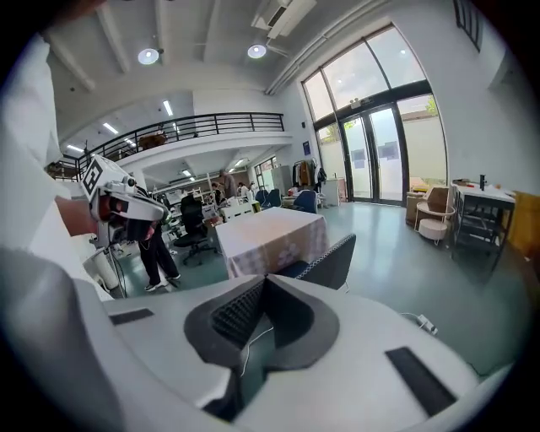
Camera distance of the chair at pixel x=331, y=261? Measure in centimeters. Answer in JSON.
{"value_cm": 38.9}
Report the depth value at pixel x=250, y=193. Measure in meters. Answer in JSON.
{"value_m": 2.325}
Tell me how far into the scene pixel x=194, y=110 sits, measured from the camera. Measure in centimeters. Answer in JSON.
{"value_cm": 315.8}
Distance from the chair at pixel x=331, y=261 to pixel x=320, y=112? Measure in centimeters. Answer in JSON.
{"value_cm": 494.1}
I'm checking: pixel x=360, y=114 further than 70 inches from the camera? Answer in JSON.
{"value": true}
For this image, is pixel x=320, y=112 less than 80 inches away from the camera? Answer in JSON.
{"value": false}
